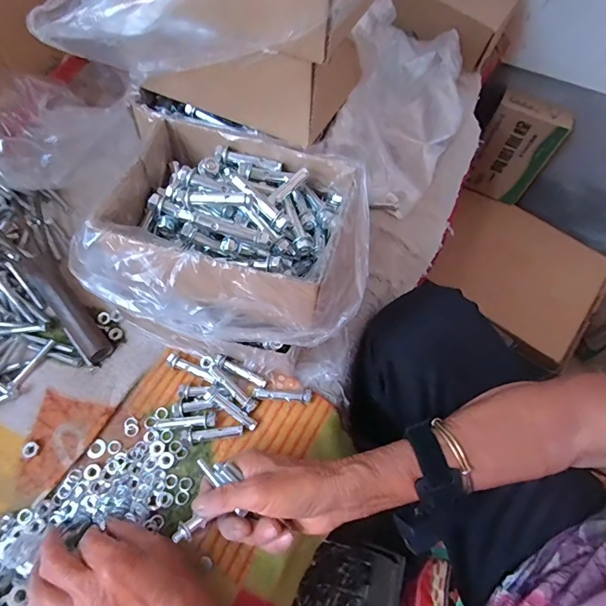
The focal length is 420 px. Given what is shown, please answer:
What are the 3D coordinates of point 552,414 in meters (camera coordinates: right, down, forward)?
(0.200, 0.090, 0.334)

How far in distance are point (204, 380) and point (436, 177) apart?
1.248ft

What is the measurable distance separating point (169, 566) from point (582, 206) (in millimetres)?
1075

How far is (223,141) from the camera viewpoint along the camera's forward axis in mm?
350

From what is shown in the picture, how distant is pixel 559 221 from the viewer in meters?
1.020

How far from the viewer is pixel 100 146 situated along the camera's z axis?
0.513m

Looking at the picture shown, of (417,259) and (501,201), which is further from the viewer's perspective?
(501,201)

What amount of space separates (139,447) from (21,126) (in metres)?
0.379

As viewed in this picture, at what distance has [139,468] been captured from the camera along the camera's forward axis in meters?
0.376

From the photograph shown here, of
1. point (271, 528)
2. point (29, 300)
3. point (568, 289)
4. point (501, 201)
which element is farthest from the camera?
point (501, 201)

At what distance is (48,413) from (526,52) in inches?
36.33

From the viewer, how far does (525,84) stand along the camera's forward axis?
30.66 inches

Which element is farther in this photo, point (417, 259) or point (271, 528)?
point (417, 259)

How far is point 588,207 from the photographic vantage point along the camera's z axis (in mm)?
958

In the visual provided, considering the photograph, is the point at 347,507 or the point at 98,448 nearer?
the point at 347,507

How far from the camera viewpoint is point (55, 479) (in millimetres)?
366

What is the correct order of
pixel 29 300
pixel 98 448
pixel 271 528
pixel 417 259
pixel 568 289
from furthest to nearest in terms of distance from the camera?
pixel 568 289, pixel 417 259, pixel 29 300, pixel 98 448, pixel 271 528

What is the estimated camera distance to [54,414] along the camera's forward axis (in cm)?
39.2

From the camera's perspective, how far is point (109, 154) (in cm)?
51.0

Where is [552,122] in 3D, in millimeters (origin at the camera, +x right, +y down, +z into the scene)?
(447, -324, 746)

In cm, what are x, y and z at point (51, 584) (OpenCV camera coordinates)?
(-17.9, 19.9, 29.5)

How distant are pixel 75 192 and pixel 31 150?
64 millimetres

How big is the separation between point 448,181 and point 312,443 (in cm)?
37.3
